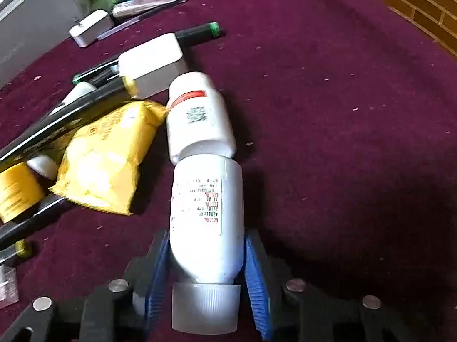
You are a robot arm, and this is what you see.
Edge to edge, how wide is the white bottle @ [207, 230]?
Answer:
Approx. 3.2 cm
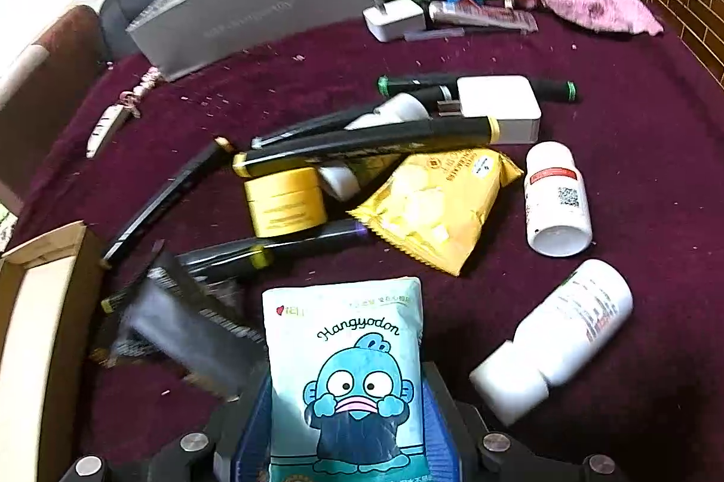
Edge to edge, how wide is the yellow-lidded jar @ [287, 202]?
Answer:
Approx. 4.2 cm
